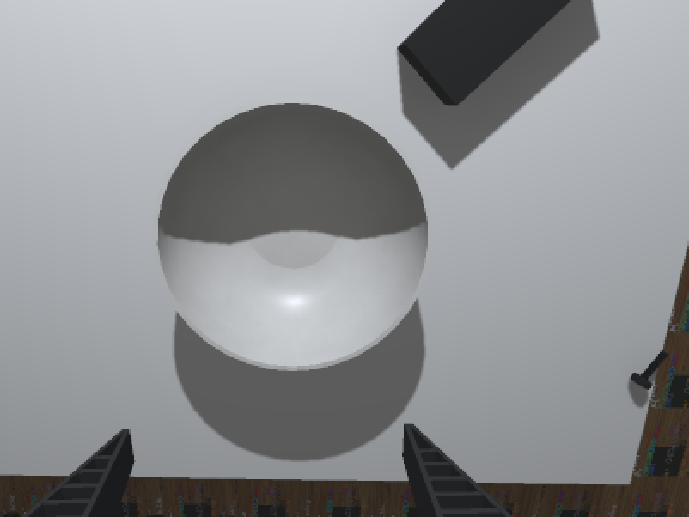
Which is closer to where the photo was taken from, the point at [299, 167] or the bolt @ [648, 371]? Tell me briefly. It's the point at [299, 167].
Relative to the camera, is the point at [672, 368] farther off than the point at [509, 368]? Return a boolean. true
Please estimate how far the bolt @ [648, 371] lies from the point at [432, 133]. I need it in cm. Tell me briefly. That's roughly 23.4 cm.
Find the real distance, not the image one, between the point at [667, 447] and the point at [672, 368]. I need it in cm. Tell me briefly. It's about 23.3 cm.
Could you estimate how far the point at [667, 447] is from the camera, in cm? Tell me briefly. It's 155.9 cm away.
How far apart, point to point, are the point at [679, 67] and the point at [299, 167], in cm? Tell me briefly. It's about 23.9 cm.
